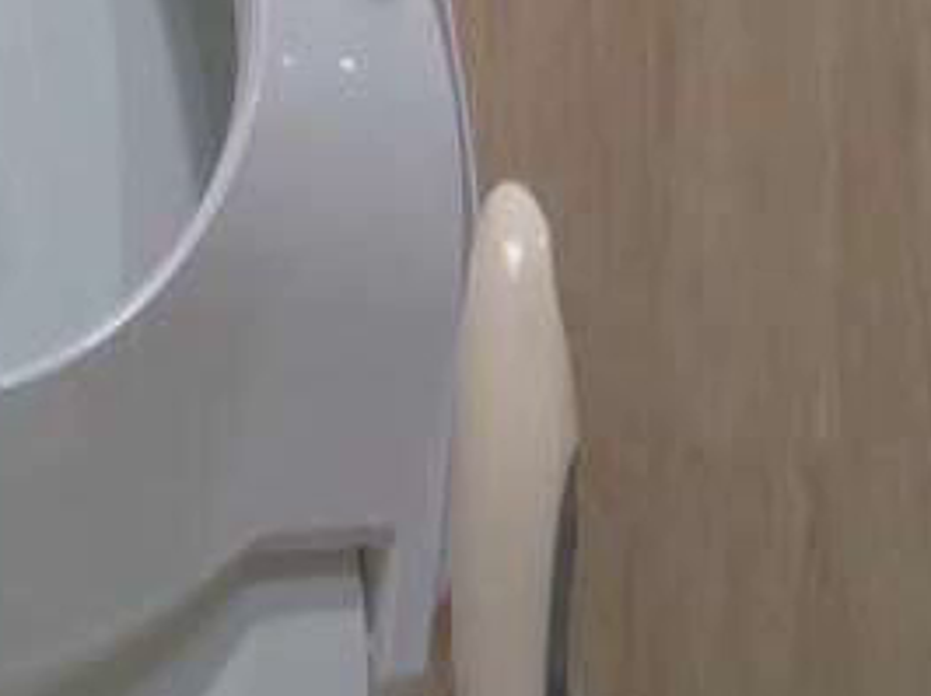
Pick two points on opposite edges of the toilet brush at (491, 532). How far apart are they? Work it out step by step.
Real size ≈ 1.9 cm
Edge pixels: (451, 530), (566, 536)
Size in the image = √((566 - 451)² + (536 - 530)²) = 115 px
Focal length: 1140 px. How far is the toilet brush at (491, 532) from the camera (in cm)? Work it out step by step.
Depth = focal length × real size / size in the image = 1140 × 1.9 / 115 = 18.8 cm
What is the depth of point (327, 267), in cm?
38.3
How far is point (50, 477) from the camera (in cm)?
32.1
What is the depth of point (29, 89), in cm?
39.3
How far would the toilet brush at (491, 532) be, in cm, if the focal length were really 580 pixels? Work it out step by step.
Depth = focal length × real size / size in the image = 580 × 1.9 / 115 = 9.6 cm
